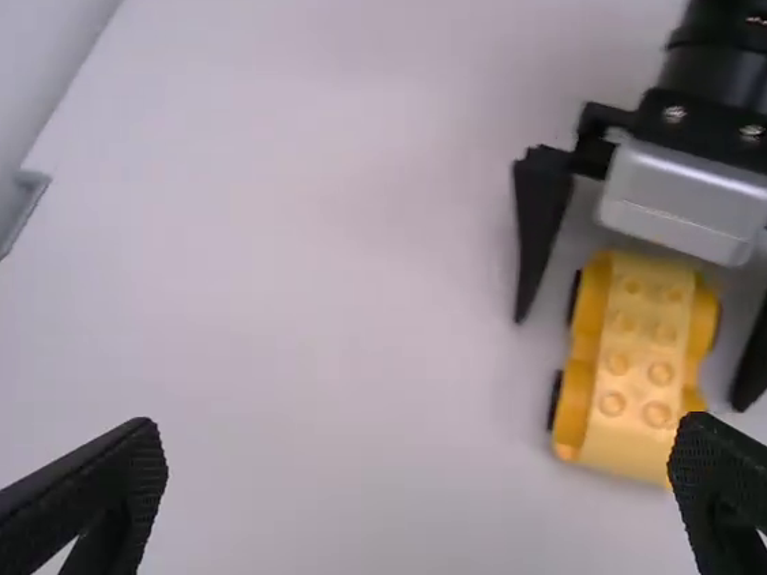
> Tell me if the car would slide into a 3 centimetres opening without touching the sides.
Nope
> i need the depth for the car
Approximately 20.7 centimetres
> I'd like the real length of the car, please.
Approximately 9.1 centimetres
